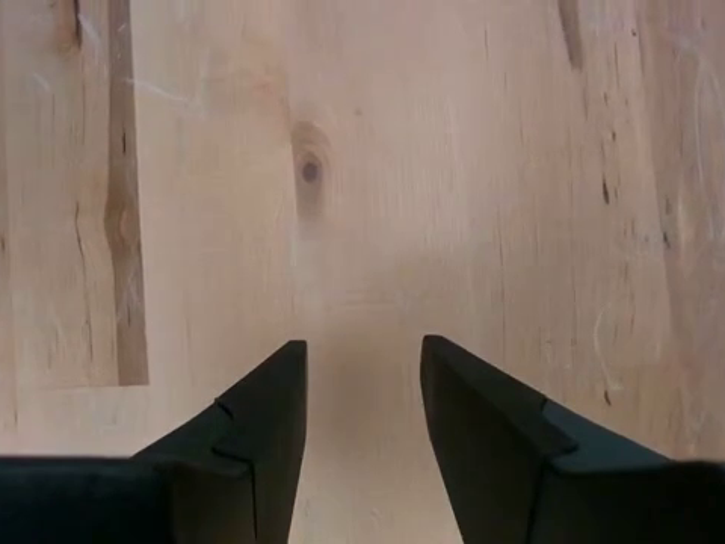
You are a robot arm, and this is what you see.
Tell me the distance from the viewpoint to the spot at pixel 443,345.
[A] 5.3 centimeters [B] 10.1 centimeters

B

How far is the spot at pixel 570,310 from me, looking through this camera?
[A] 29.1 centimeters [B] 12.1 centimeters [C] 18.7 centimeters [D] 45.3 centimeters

B

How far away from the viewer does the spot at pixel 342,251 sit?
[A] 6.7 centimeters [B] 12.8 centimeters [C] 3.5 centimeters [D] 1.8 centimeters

B

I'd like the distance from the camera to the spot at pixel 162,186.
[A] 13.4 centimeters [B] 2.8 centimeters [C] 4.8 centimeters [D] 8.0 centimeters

A

